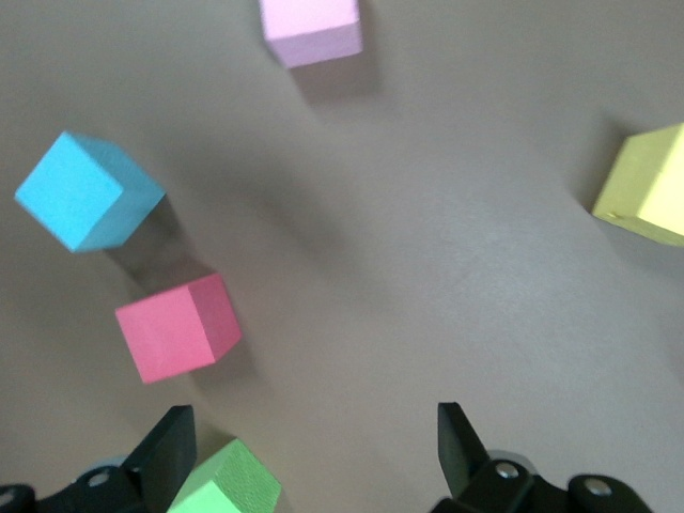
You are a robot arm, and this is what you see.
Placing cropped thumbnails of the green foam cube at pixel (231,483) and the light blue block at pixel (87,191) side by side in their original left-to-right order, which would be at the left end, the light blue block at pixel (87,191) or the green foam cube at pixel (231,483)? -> the light blue block
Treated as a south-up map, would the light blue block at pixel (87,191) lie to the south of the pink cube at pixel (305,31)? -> no
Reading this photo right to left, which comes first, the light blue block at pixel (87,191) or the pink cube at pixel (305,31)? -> the pink cube
